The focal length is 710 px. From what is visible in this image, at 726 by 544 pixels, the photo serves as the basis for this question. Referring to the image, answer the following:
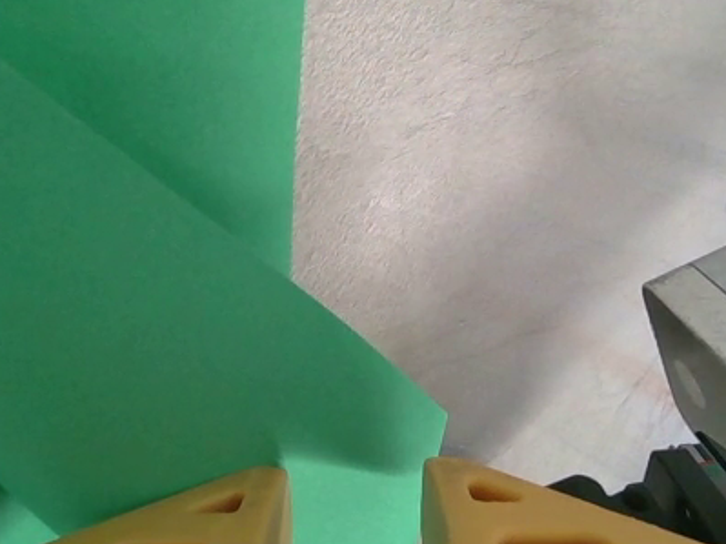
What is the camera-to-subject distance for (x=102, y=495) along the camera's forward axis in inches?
3.37

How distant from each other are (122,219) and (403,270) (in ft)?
0.239

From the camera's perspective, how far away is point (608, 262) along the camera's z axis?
237 millimetres

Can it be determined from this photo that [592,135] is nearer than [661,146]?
Yes

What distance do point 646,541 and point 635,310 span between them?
9.00 inches

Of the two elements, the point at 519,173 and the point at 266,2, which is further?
the point at 519,173

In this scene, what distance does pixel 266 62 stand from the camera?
0.095 m

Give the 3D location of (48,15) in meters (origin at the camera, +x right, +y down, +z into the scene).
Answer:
(-0.035, -0.028, 0.075)

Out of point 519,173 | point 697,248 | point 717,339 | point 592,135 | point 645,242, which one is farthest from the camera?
point 697,248

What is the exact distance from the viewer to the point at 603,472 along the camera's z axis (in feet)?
1.163

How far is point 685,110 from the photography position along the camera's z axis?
237 millimetres

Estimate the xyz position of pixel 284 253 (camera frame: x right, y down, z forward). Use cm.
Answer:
(-1.2, -0.3, 11.1)

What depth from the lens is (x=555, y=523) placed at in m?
0.074

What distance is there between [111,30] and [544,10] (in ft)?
0.315

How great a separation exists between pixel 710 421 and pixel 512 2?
3.70 inches

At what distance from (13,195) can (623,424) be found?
1.074 ft

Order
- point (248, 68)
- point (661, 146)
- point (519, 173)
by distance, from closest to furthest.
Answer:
point (248, 68), point (519, 173), point (661, 146)

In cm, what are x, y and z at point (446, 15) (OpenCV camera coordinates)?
(1.5, -4.5, 12.1)

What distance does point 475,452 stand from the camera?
0.703ft

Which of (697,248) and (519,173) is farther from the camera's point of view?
(697,248)

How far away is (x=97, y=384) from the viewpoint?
0.083 metres

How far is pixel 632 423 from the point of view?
1.188 ft

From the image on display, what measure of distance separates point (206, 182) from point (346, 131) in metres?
0.026
